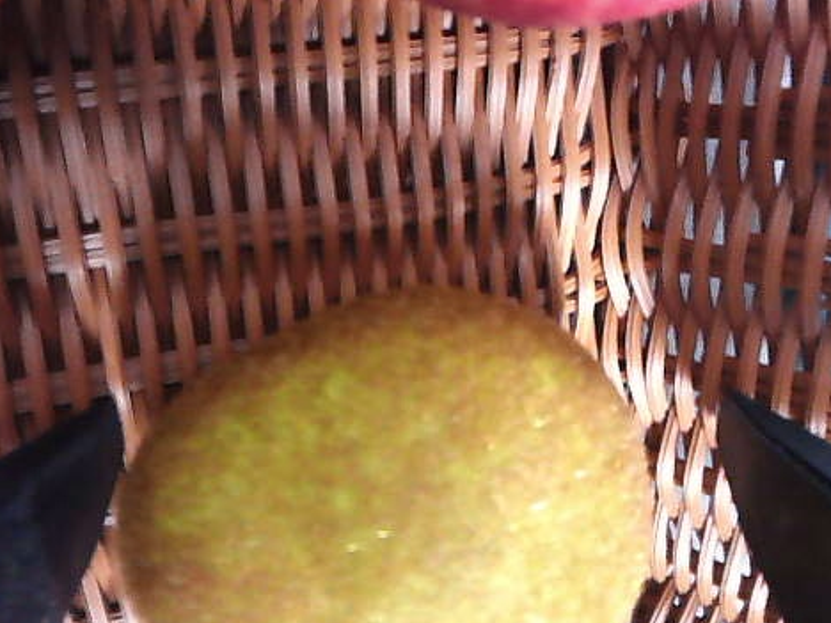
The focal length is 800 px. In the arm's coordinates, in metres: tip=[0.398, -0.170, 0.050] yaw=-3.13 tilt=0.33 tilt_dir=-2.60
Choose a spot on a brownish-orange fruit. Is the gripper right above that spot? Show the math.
Brownish-orange fruit: at (384, 481)
Where the gripper would land: (429, 420)
Gap right in the image ≈ -0.013 m
Gap up in the image ≈ 0.003 m
Image right, in the arm's axes = (cos(yaw), sin(yaw)) = (cos(-3.13), sin(-3.13)) = (-1.000, -0.012)
Image up, in the arm's axes = (-sin(yaw), cos(yaw)) = (0.012, -1.000)
Move = gap right × image right + gap up × image up = -0.013 × (-1.000, -0.012) + 0.003 × (0.012, -1.000) = (0.013, -0.003) m
Goal = tip + move = (0.398, -0.170) + (0.013, -0.003) = (0.411, -0.173) m
Length of the move = √(0.013² + (-0.003)²) = 0.013 m
Lined up (within 0.02 m)? 0.013 < 0.02, so yes
